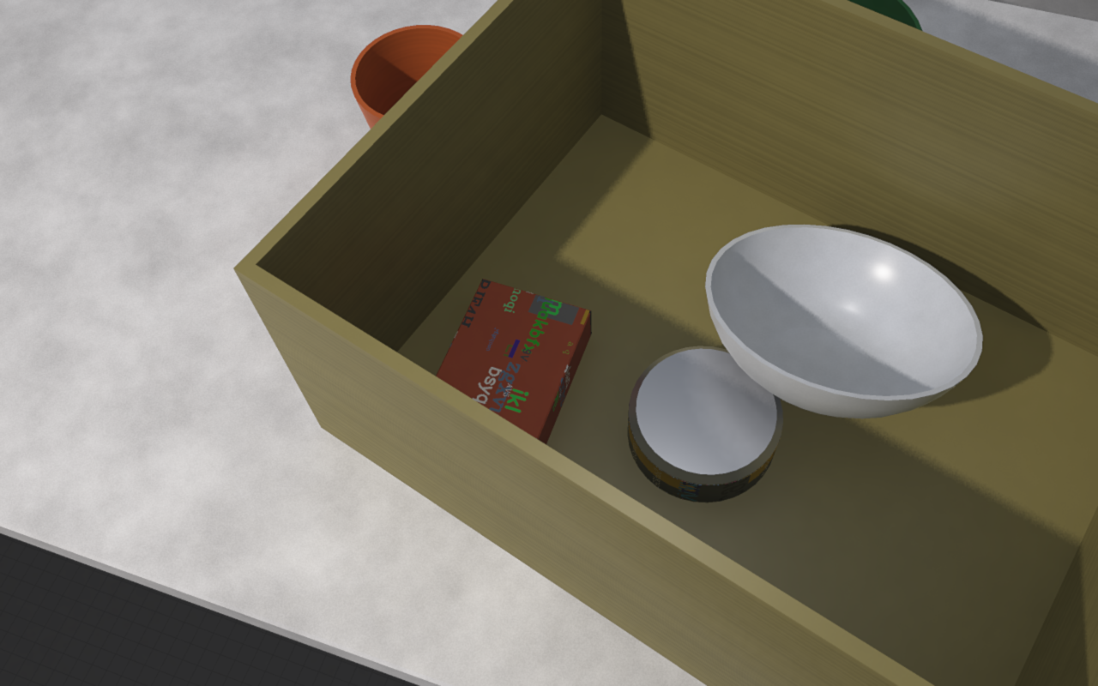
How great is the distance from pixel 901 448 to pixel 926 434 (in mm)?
18

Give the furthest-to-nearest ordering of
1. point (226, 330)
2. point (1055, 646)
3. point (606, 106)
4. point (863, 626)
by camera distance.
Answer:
point (606, 106), point (226, 330), point (863, 626), point (1055, 646)

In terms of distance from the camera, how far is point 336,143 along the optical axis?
0.725 meters

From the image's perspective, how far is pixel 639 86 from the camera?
0.676 meters

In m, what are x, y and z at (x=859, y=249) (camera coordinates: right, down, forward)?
(0.185, -0.056, 0.617)

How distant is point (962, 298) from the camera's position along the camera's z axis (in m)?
0.576

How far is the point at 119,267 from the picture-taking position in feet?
2.230

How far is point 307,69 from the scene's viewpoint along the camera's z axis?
2.499ft

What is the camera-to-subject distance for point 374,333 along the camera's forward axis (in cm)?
59.8

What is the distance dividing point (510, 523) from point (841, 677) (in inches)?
7.25

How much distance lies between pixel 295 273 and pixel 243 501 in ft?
0.544

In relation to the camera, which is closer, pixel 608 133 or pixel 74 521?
pixel 74 521

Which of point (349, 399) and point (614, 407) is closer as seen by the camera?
point (349, 399)

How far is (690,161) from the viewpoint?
2.295 feet

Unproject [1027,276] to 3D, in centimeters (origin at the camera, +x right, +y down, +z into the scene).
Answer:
(27.7, -3.8, 59.8)

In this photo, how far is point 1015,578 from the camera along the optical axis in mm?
550

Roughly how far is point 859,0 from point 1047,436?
32.7 centimetres
